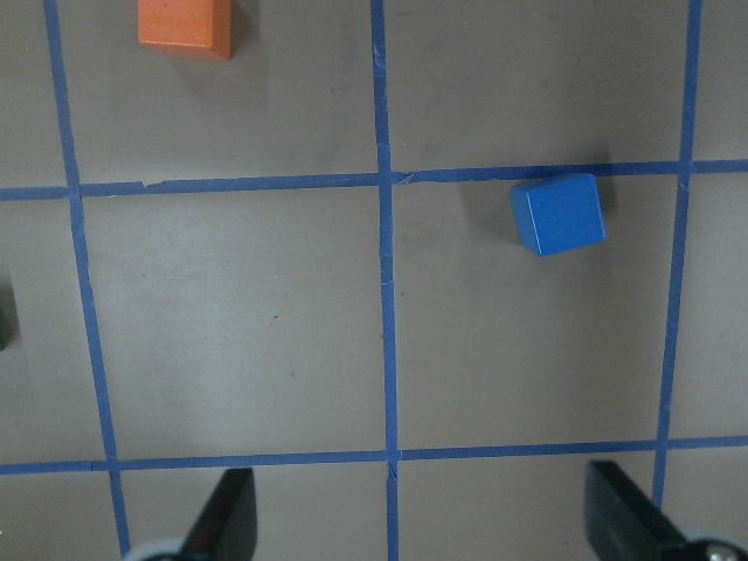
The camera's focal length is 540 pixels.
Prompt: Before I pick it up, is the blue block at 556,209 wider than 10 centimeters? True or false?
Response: false

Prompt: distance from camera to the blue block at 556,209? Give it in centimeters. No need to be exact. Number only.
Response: 38

